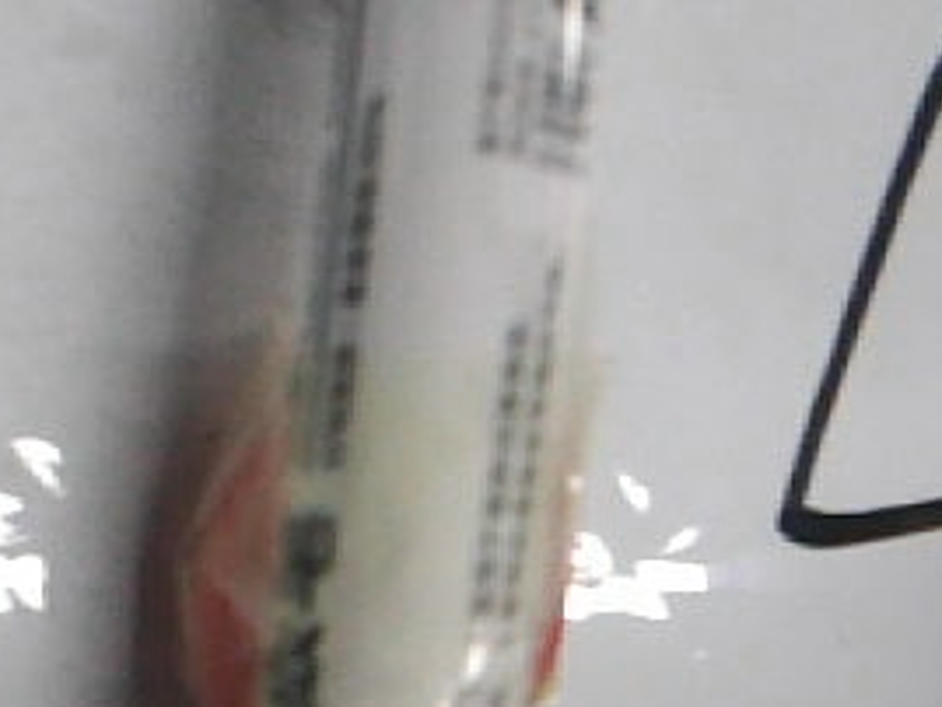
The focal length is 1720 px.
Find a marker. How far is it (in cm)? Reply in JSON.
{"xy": [442, 376], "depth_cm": 9.9}
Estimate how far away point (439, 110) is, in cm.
9.8
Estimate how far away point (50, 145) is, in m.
0.109
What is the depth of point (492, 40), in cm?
9.7
